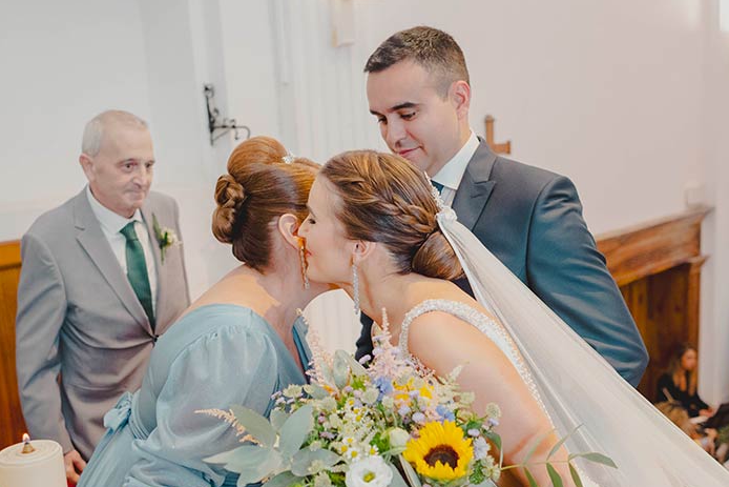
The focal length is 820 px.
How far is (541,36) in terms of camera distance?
15.8 feet

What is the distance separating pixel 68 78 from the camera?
131 inches

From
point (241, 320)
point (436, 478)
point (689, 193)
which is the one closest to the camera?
point (436, 478)

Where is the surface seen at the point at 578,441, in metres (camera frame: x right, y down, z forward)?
(0.46, 0.42, 1.77)

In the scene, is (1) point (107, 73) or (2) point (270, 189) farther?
(1) point (107, 73)

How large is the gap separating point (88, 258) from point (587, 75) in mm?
3613

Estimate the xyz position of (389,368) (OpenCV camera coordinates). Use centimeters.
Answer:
(4, 19, 125)

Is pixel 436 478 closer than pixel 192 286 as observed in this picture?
Yes

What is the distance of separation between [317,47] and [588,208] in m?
2.49

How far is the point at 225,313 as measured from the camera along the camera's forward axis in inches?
61.7

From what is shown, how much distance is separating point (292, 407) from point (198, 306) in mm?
369

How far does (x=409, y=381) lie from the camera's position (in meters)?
1.25

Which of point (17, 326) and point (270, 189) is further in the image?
point (17, 326)

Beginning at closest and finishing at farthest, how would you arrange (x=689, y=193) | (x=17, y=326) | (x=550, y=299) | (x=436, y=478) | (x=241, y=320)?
(x=436, y=478), (x=241, y=320), (x=550, y=299), (x=17, y=326), (x=689, y=193)

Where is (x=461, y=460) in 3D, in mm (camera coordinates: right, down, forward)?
(137, 306, 1161)

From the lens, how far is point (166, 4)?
134 inches

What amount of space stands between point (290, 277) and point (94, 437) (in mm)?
1427

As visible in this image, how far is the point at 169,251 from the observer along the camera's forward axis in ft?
9.72

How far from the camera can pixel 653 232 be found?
5941 millimetres

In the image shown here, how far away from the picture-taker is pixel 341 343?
3653 mm

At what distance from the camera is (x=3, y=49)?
3.13m

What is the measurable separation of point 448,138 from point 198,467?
125cm

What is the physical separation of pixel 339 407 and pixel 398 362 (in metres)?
0.12
